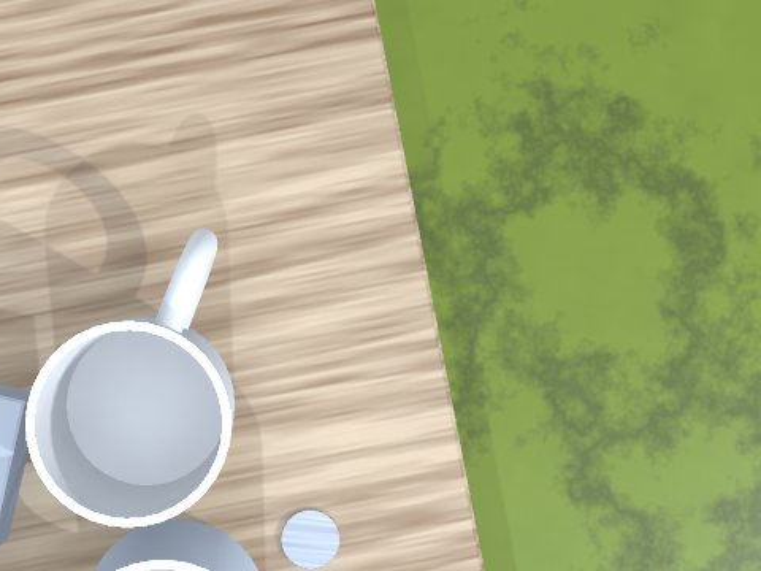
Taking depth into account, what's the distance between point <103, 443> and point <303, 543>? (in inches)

3 inches

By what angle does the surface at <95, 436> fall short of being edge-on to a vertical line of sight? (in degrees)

90 deg

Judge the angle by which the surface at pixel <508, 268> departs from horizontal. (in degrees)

0 deg

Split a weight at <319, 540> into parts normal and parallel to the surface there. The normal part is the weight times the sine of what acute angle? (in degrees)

90 deg

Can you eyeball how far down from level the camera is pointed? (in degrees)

85 deg

